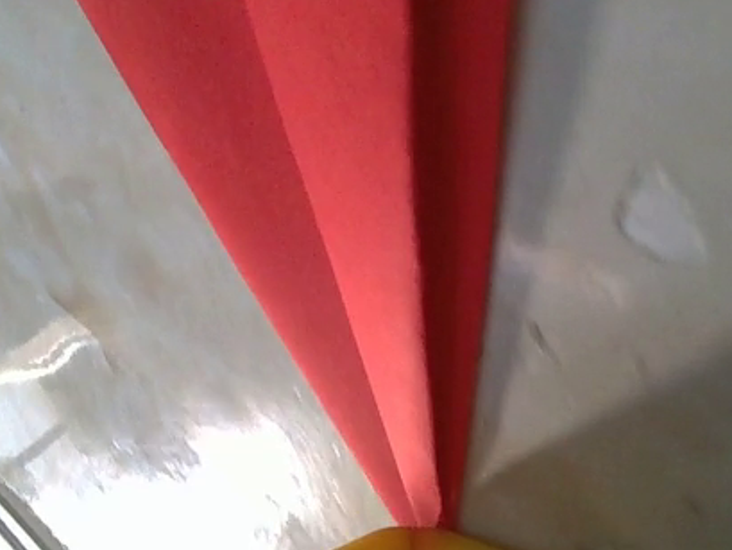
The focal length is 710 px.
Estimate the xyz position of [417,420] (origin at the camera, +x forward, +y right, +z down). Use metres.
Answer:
(0.084, 0.006, 0.018)

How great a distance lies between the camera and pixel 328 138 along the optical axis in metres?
0.084

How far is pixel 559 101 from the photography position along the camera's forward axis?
0.207 feet

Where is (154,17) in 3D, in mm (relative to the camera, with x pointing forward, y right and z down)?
(101, -29, -36)

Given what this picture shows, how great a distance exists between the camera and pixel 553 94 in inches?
2.49

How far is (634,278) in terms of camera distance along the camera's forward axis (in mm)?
63

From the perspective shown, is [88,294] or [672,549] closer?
[672,549]

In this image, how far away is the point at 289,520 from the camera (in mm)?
114

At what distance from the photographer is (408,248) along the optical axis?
0.078 m

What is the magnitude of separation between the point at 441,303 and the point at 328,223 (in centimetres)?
1.9

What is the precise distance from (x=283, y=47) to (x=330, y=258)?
2.6 cm

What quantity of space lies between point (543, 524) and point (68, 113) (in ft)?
0.332

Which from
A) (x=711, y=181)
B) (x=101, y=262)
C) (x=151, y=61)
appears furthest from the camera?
(x=101, y=262)

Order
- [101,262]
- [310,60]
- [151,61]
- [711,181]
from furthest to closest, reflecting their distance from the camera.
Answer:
[101,262]
[151,61]
[310,60]
[711,181]

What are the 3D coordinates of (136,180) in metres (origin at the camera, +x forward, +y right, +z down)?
(0.115, -0.036, -0.015)

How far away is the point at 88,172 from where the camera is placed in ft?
0.411

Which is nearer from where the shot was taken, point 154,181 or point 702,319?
point 702,319

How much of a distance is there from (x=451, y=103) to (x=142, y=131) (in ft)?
0.194

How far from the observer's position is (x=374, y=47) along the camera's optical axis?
7.4 centimetres

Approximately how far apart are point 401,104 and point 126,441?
10.5 centimetres

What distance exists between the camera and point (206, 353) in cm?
11.6

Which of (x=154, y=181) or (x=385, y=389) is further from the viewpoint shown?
(x=154, y=181)
